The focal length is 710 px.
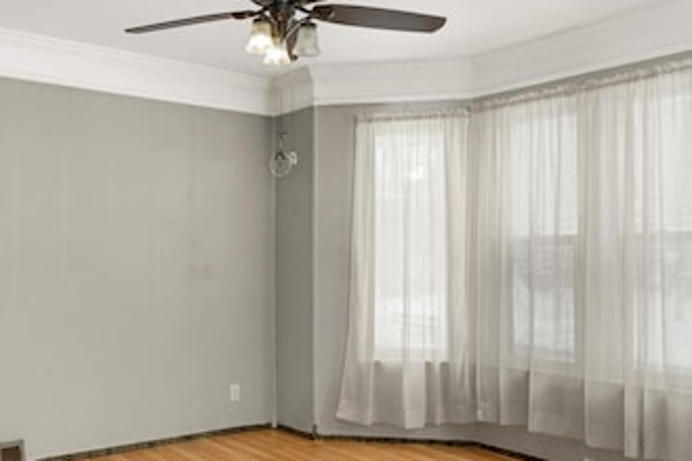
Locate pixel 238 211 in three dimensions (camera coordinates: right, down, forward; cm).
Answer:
(-83, -14, 539)

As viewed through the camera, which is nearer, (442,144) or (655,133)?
(655,133)

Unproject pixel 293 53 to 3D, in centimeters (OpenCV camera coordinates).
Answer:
(-23, -75, 303)

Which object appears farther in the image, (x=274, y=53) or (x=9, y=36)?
(x=9, y=36)

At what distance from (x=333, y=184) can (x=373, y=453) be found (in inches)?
75.7

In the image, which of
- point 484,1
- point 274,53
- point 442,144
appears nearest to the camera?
point 274,53

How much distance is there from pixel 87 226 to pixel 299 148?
1706 millimetres

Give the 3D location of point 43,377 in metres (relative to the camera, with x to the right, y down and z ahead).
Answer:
(-1.93, 0.94, 4.29)

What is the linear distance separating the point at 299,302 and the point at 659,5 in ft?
9.65

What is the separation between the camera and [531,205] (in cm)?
471

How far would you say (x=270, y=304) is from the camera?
5542mm

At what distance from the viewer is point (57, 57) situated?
4361 millimetres

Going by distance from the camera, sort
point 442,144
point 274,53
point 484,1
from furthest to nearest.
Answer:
point 442,144
point 484,1
point 274,53

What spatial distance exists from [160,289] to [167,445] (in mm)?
1102

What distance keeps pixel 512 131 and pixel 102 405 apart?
3267 millimetres

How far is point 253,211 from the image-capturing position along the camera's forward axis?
18.0 ft

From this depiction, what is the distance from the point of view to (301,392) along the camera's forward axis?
17.4ft

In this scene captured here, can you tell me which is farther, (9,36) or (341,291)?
(341,291)

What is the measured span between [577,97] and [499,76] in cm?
62

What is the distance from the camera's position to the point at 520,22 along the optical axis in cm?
432

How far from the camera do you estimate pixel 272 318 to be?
5.54 m

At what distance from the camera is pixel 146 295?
190 inches

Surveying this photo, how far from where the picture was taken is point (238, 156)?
540cm
